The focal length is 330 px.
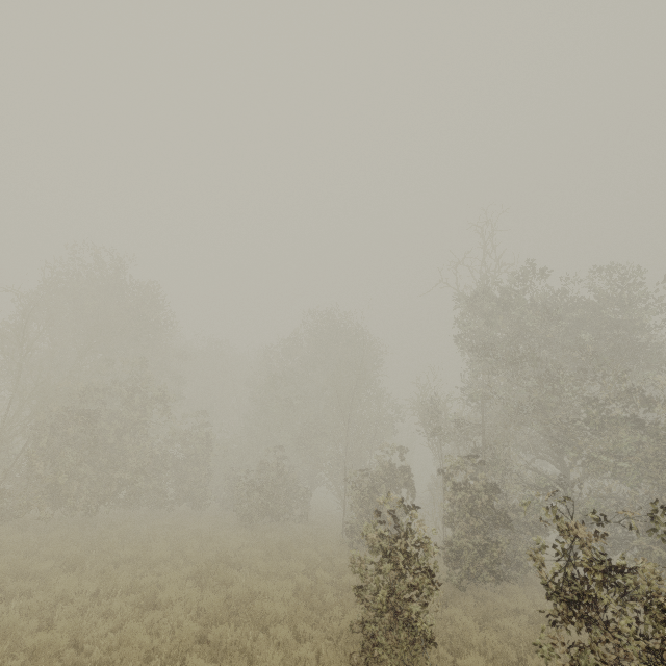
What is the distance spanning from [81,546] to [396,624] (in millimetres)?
11854

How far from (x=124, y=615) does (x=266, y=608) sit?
3120 millimetres

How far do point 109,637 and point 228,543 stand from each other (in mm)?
9017

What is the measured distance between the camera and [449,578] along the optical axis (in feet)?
36.6

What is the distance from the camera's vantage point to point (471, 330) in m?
18.2

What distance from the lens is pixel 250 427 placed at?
30.3 meters

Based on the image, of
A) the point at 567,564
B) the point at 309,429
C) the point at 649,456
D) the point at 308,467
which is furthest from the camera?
the point at 308,467

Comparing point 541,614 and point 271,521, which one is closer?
point 541,614

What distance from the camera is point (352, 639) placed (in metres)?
7.43

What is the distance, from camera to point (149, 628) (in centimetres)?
710

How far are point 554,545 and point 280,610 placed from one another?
656cm

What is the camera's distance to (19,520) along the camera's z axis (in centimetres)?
1361

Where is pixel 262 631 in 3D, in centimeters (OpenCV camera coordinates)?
(-158, 670, 748)

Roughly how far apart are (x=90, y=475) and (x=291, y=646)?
13.2m

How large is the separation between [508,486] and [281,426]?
16474 millimetres

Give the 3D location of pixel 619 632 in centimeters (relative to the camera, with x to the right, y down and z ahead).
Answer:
(384, 401, 446)

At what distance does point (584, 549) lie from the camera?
4680mm

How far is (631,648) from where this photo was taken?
12.6 feet

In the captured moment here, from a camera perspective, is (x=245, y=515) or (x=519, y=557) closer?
(x=519, y=557)

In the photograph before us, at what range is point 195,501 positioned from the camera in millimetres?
19859

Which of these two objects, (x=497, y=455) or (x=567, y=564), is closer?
(x=567, y=564)

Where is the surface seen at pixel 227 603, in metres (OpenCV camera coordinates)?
(-2.68, 6.85, 8.45)

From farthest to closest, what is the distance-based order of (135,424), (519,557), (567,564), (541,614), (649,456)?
(135,424)
(519,557)
(649,456)
(541,614)
(567,564)
